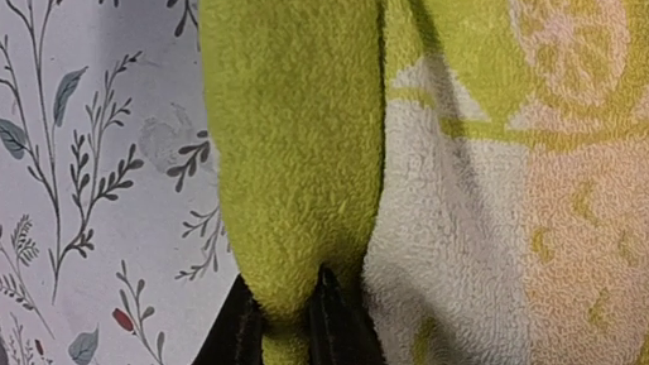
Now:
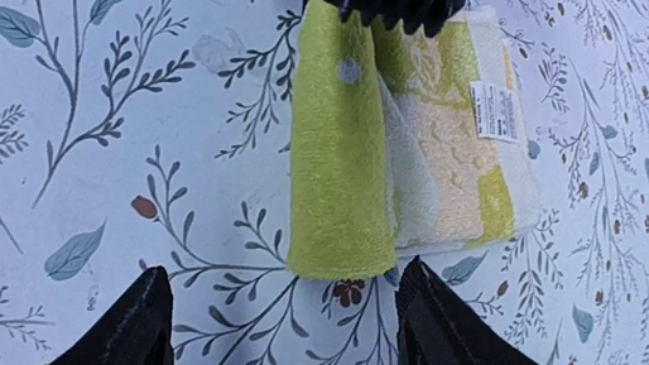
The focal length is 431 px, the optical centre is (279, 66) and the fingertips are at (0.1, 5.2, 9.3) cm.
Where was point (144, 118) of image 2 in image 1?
[108, 229]
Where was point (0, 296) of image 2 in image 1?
out of view
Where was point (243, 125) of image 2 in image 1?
[201, 241]
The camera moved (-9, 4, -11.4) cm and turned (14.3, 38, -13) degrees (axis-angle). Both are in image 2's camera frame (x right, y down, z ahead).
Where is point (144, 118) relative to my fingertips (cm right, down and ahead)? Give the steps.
Same point in image 1: (108, 229)
Lens distortion: significant, but it mostly cancels in the depth
Corrected for the turn = (108, 229) rotated by (-14.3, -38, 13) degrees = (-733, 478)
Disparity in x = -733 − 144 = -877 px
Pixels from centre = -733 − 279 = -1012 px
Depth = (focal length × move right − pixels from centre × move ahead) / disparity = (431 × (-9) − (-1012) × (-11.4)) / (-877) = (-3879 − 11536.8) / (-877) = -15415.8 / (-877) = 17.6 cm
Right of the camera ≈ -5.7 cm
Down from the camera ≈ 2.2 cm
Offset = (right, down, depth) − fingertips = (-5.7, 2.2, 17.6) − (0.1, 5.2, 9.3) = (-5.8, -3.0, 8.3) cm
Between the fingers? no
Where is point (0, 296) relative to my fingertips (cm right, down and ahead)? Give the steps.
Same point in image 1: out of view, so can't triangulate
Depth by eye ≈ 12.2 cm
Right of the camera ≈ -10.5 cm
Down from the camera ≈ 8.6 cm
Offset = (right, down, depth) − fingertips = (-10.5, 8.6, 12.2) − (0.1, 5.2, 9.3) = (-10.6, 3.4, 2.9) cm
Between the fingers? no
